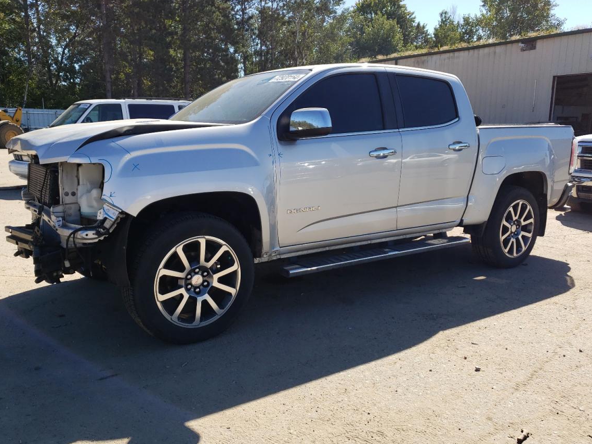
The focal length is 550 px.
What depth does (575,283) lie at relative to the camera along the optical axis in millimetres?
5874

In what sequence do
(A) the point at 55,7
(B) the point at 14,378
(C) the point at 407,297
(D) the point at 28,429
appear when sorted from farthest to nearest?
1. (A) the point at 55,7
2. (C) the point at 407,297
3. (B) the point at 14,378
4. (D) the point at 28,429

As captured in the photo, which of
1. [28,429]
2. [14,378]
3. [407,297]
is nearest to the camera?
[28,429]

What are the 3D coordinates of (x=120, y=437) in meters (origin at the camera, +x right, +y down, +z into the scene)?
(-0.95, 1.16, 2.94)

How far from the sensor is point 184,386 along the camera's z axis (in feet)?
11.5

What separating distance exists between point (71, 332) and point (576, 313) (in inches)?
171

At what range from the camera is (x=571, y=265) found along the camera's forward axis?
261 inches

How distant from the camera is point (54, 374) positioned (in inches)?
144

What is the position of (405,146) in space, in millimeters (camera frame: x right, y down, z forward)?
(1020, -706, 5157)

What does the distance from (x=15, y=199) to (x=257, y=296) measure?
7.71 m

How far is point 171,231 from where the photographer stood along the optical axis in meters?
3.90

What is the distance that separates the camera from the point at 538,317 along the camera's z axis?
15.8 ft

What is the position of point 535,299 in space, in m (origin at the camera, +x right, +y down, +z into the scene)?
(2.30, 0.75, 5.30)

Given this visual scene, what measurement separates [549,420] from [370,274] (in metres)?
3.09

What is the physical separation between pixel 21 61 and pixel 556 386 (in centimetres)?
5419

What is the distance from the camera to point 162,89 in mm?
40085

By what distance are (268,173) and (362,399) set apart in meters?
1.87

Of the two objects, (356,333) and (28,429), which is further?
(356,333)

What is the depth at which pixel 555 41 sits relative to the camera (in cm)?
2063

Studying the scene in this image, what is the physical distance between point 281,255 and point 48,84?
4978cm

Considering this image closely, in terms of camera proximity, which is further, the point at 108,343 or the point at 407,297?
the point at 407,297

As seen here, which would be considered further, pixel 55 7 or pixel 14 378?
pixel 55 7

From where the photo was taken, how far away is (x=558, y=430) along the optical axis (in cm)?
307
